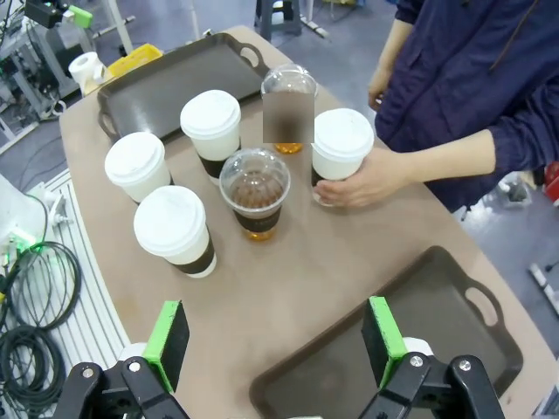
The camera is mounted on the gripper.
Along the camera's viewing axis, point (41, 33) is 140.1 centimetres out.
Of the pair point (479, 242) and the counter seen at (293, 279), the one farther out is point (479, 242).
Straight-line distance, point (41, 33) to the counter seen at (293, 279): 227.7 centimetres.
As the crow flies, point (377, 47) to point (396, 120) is 198.4 centimetres.
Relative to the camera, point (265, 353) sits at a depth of 44.2 centimetres.
